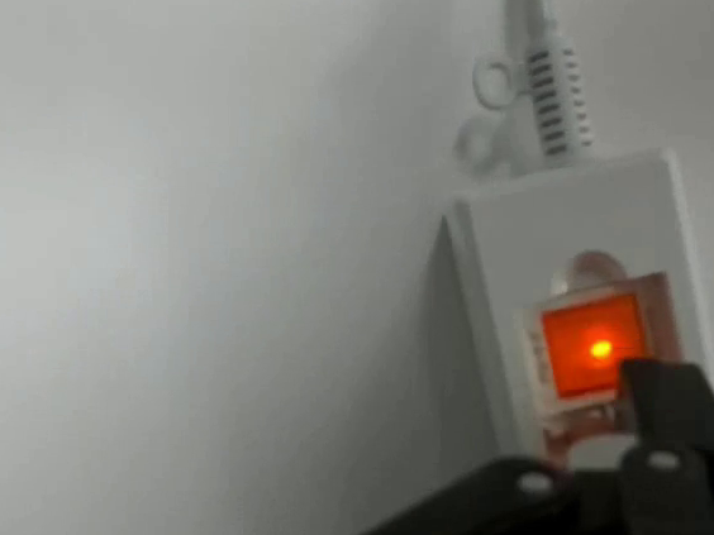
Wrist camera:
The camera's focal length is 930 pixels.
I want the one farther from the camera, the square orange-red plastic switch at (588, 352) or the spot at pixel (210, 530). The spot at pixel (210, 530)
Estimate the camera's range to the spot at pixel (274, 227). 9.1 inches
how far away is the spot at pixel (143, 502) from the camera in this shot 9.2 inches
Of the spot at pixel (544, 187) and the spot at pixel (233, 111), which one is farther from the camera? The spot at pixel (233, 111)
